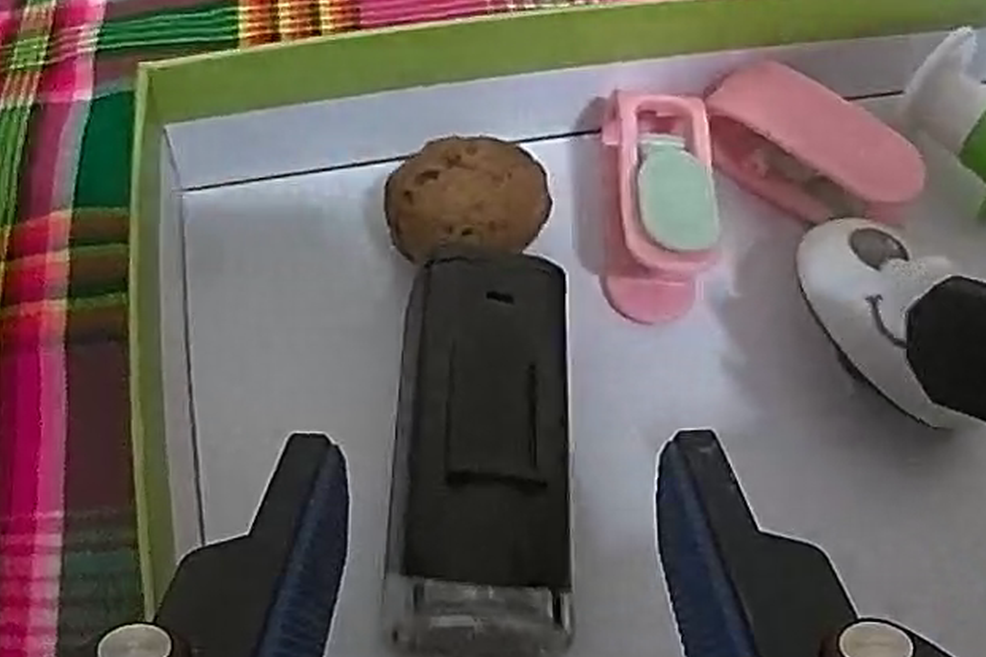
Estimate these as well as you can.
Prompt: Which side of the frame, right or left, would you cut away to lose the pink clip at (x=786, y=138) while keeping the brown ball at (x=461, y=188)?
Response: Right.

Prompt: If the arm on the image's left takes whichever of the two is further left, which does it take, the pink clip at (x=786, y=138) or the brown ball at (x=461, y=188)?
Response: The brown ball.

